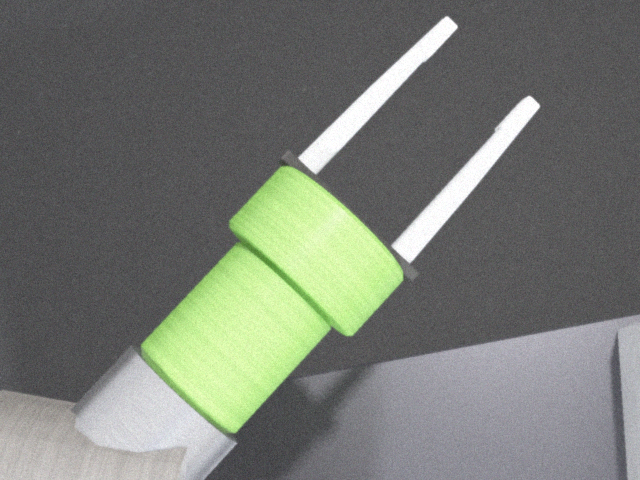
Report the depth value at the spot at (565, 99). Use mm. No need to be exact. 1508
Please tell me whether the spot at (71, 414) or the spot at (628, 399) is farther from the camera. spot at (628, 399)
distance from camera to the spot at (285, 367) in mm? No need to be exact. 512
Tell me the distance from the viewpoint to the spot at (625, 433). Use mm. No need to be exact. 749
So how far is the spot at (219, 348) from the spot at (565, 99) in mm? No need to be exact. 1110
What's the as-the-crow-flies distance from the spot at (260, 257) to the spot at (625, 433) in mm? No need to be exact. 361
depth of the spot at (260, 257)
Use mm. No need to be exact. 506
